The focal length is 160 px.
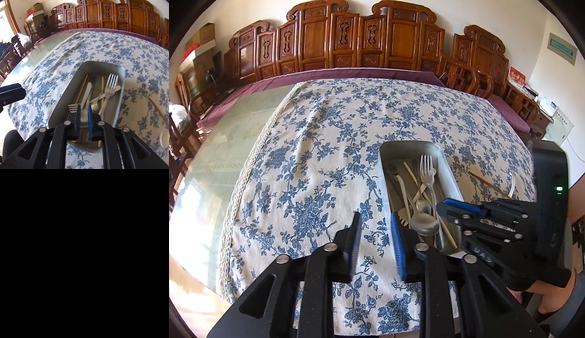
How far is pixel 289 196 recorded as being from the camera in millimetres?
261

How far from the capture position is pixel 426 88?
0.589 meters

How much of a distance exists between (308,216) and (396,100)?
43.6 cm

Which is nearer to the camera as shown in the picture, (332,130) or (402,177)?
(402,177)

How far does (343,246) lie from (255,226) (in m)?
0.244

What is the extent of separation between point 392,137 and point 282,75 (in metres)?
1.294

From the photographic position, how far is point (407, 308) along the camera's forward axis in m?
0.171

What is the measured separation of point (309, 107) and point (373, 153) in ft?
0.921

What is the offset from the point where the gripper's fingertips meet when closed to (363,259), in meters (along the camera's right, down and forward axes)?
(-0.019, 0.087, 0.081)

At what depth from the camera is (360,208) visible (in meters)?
0.262

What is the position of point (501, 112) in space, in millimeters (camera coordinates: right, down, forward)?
(869, -446, 796)

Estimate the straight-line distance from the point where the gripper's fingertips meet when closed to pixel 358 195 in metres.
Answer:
0.149

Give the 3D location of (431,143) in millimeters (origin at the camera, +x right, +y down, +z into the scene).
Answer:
(106, -65, 292)

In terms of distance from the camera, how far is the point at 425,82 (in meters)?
0.919

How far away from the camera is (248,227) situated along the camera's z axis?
0.695ft

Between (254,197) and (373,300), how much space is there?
0.927 ft

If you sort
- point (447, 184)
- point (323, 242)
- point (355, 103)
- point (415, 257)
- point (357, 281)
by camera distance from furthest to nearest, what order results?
1. point (355, 103)
2. point (447, 184)
3. point (323, 242)
4. point (357, 281)
5. point (415, 257)

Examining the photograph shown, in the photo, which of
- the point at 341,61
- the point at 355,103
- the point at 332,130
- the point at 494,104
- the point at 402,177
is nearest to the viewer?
the point at 402,177

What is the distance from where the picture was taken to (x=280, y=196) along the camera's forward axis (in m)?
0.260

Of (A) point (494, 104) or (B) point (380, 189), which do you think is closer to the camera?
(B) point (380, 189)

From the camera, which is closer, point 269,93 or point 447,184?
point 447,184

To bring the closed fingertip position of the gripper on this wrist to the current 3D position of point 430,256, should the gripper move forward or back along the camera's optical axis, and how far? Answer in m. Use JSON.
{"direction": "back", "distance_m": 0.058}

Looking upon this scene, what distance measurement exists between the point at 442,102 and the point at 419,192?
0.436m

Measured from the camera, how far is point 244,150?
0.319 m

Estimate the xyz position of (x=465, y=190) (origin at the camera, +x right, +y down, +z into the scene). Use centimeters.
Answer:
(18.9, 2.8, 30.1)

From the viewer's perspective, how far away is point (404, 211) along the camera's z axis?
25.9 cm

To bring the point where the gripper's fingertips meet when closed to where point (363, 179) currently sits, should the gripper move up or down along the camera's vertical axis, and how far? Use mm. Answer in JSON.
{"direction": "up", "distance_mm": 30}
